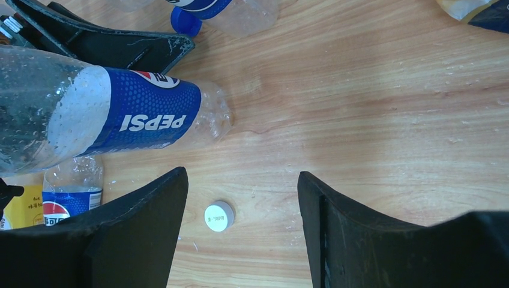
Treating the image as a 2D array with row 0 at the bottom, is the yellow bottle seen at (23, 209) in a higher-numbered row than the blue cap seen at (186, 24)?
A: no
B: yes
A
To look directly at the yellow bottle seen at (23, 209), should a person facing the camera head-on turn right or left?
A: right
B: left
A
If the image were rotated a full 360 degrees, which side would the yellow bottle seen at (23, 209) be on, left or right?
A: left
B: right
A
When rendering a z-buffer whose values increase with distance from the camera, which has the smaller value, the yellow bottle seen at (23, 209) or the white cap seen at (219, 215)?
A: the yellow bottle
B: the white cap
B
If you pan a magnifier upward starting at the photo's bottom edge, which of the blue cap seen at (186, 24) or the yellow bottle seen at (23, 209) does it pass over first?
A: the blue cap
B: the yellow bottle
B
